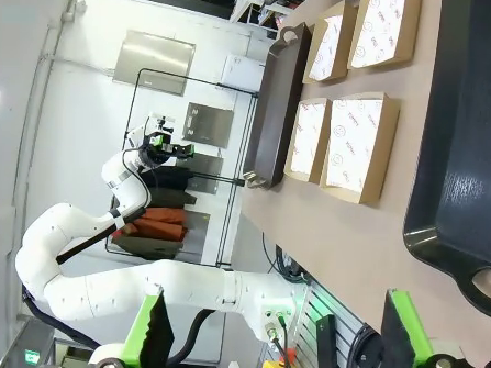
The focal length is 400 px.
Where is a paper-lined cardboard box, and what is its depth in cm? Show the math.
Pixel: (308, 142)
Endpoints: (301, 180), (318, 99)
Span in the image = √((318 - 301)² + (180 - 99)²) = 83 px
True span ≈ 15.0 cm
Distance from the camera = focal length × true span / span in the image = 400 × 15.0 / 83 = 72.3 cm
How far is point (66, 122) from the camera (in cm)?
376.0
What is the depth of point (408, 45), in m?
0.470
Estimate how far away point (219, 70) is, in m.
4.174
